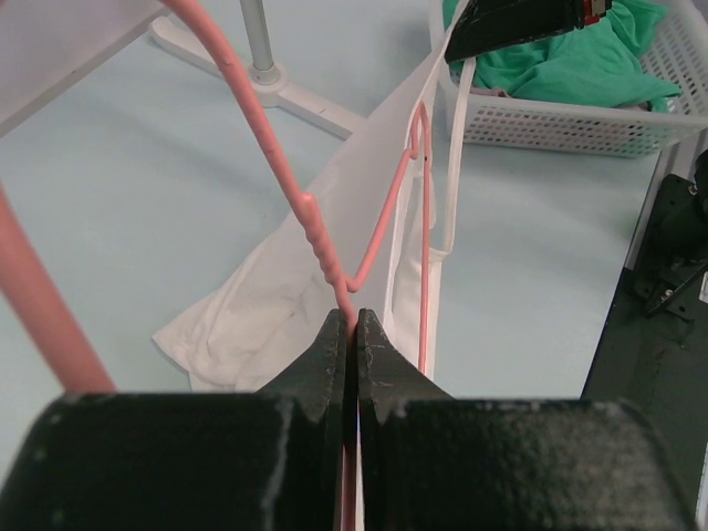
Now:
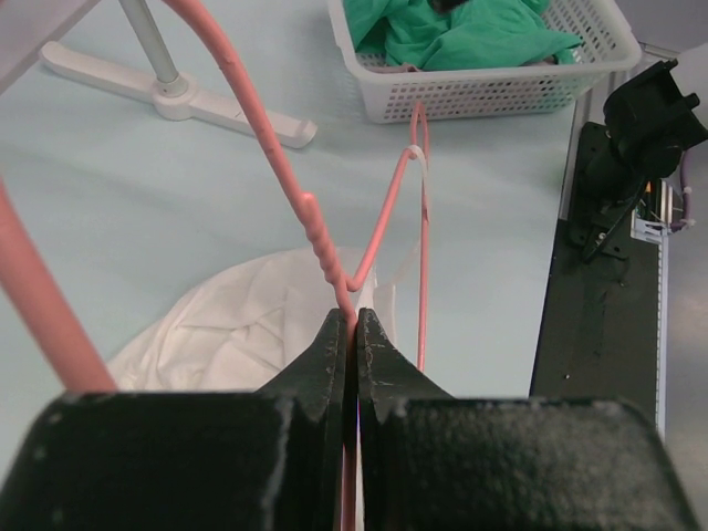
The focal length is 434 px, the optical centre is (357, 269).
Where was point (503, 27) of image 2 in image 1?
[600, 65]
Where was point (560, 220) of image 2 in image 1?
[625, 269]
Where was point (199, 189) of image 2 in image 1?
[273, 176]
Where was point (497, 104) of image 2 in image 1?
[579, 141]
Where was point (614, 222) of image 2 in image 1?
[683, 281]
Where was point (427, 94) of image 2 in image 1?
[512, 121]
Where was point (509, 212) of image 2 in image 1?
[573, 252]
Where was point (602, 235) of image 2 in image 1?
[668, 291]
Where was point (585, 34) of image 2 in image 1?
[685, 85]
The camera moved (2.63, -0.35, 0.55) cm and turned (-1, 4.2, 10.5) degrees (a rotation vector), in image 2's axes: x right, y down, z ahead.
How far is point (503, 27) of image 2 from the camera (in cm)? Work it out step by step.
Same point in image 1: (600, 65)
Lens distortion: small
Without the rotation = (600, 65) rotated by (1, -4.2, -10.5) degrees = (522, 26)
Parallax in x = 522 - 503 = 19 px
Pixels from centre = 522 - 357 = 165 px
Depth = (focal length * move right - pixels from centre * move ahead) / parallax = (434 * 2.63 - 165 * 0.55) / 19 = (1141.42 - 90.75) / 19 = 1050.67 / 19 = 55.3 cm
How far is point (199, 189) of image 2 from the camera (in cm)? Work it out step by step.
Same point in image 1: (273, 176)
Lens distortion: small
Without the rotation = (273, 176) rotated by (1, -4.2, -10.5) degrees = (223, 187)
Parallax in x = 223 - 199 = 24 px
Pixels from centre = 223 - 357 = -134 px
Depth = (focal length * move right - pixels from centre * move ahead) / parallax = (434 * 2.63 - (-134) * 0.55) / 24 = (1141.42 - (-73.7)) / 24 = 1215.12 / 24 = 50.6 cm
